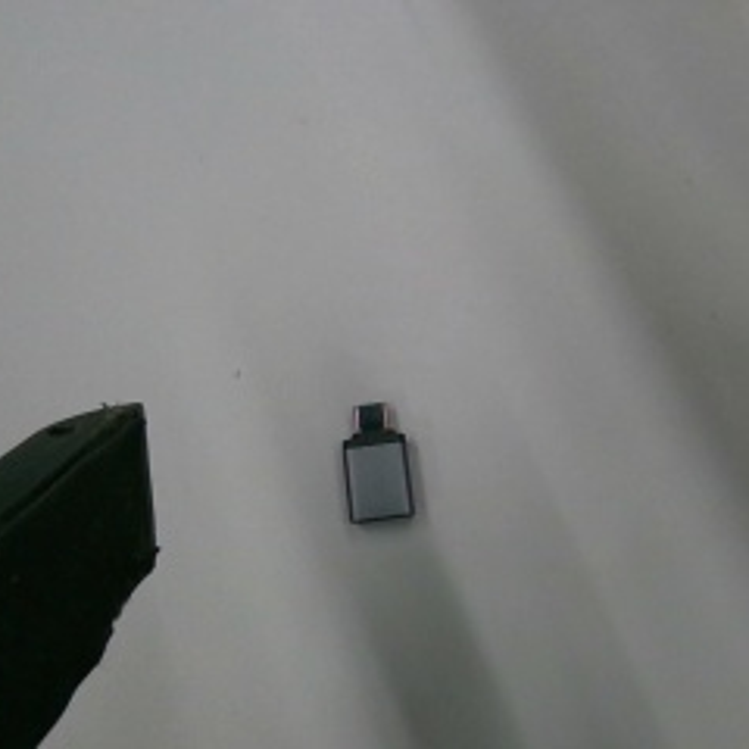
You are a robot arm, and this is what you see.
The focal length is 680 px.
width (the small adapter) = 14 millimetres
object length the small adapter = 26 millimetres
